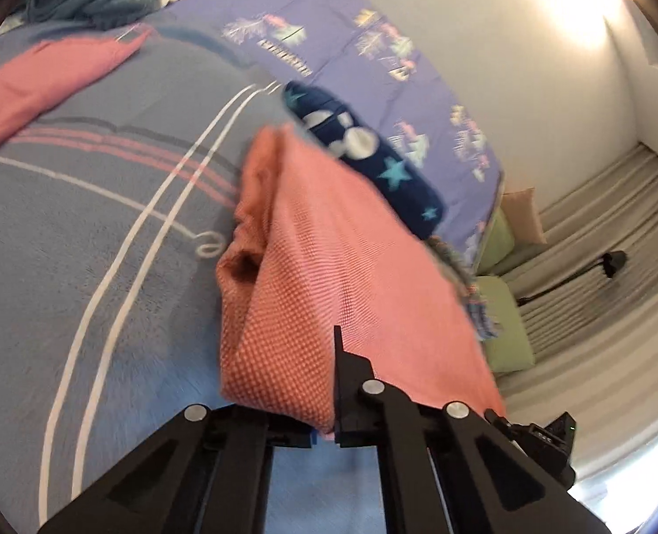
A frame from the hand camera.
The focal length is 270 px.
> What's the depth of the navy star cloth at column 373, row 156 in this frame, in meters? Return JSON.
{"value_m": 0.414}
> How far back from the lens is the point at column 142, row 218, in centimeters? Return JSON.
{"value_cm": 10.8}
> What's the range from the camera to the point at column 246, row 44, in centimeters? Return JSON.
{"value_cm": 46.8}
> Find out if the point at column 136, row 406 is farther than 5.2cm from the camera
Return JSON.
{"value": true}
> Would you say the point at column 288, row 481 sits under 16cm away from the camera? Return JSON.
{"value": true}
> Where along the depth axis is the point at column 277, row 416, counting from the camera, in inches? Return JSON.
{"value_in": 2.9}
